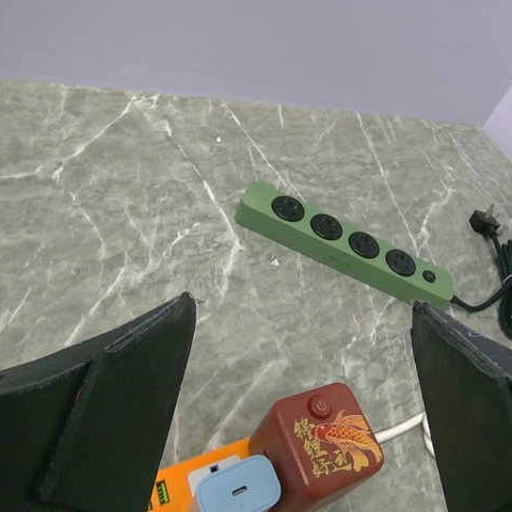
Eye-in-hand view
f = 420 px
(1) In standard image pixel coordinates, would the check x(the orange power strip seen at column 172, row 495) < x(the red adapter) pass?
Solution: Yes
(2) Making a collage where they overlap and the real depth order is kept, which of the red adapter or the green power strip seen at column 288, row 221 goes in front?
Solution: The red adapter
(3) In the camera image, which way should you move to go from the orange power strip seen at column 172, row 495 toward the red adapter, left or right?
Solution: Right
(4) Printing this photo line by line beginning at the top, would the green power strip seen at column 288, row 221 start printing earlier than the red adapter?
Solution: Yes
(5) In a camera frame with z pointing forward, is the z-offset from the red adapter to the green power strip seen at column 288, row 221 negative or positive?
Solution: Positive
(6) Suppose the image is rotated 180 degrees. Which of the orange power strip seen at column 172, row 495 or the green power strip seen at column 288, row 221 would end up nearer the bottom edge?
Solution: The green power strip
